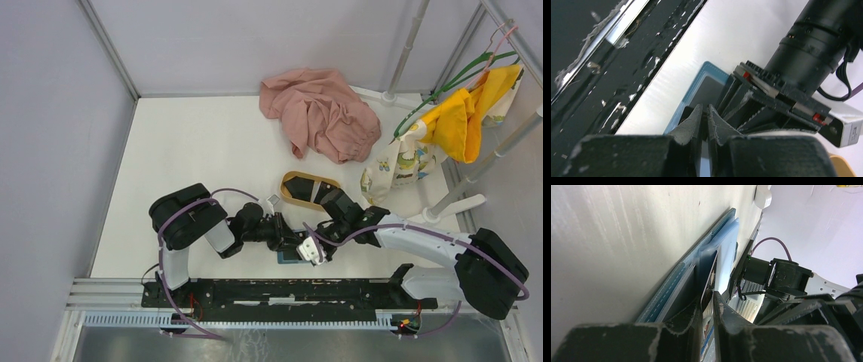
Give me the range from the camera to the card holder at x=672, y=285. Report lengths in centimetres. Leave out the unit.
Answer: 9.2
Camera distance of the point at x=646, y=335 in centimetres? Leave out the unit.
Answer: 3.2
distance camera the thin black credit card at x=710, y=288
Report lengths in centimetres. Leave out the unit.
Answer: 13.3
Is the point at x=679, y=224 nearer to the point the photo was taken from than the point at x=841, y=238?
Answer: Yes.
